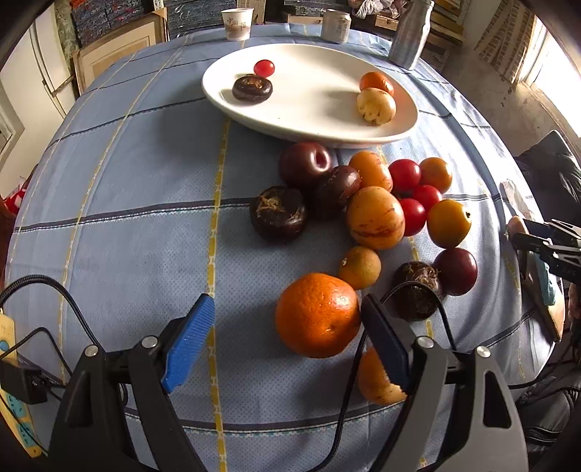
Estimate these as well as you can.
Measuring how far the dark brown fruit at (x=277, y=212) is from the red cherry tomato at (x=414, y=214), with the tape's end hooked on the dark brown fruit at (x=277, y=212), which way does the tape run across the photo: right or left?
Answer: Right
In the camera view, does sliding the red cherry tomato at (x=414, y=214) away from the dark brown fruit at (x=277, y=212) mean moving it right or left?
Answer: Right
